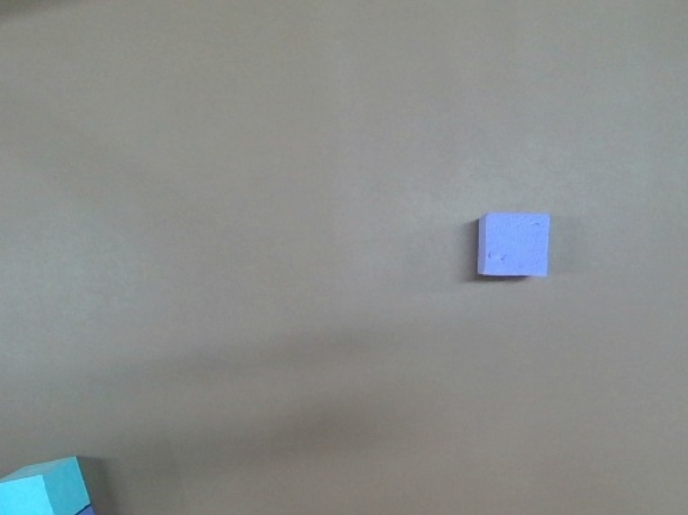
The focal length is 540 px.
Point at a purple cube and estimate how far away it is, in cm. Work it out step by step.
Pixel: (514, 247)
Opposite edges: (478, 245), (548, 245)
Size in the image = 548 − 478 = 70 px
Physical size ≈ 6.7 cm
Distance = focal length × physical size ÷ size in the image = 540 × 6.7 ÷ 70 = 51.7 cm
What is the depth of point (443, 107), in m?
0.554
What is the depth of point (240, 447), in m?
0.603
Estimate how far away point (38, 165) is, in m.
0.566
